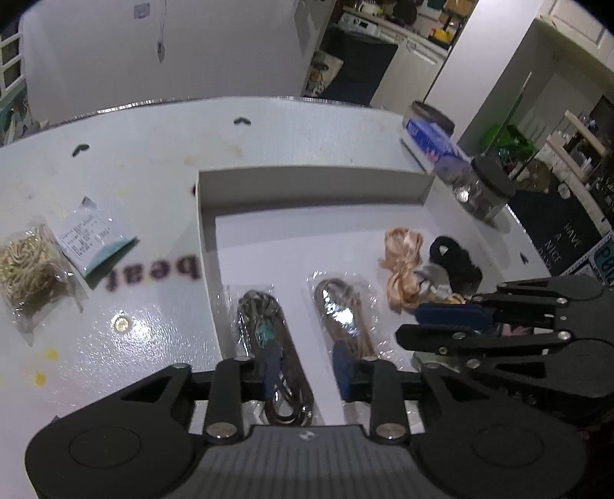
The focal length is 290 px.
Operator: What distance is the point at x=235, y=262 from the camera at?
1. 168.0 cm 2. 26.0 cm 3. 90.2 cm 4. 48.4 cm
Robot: 2.
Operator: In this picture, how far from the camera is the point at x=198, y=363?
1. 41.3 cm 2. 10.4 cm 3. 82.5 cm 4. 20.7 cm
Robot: 4.
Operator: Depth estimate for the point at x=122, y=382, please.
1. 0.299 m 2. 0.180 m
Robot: 2.
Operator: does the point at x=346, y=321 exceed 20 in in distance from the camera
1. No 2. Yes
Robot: 1.
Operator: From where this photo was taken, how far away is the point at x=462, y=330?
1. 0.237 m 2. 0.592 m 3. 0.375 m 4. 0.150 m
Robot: 4.
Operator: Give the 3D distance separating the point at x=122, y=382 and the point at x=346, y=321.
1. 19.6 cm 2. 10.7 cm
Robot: 1.
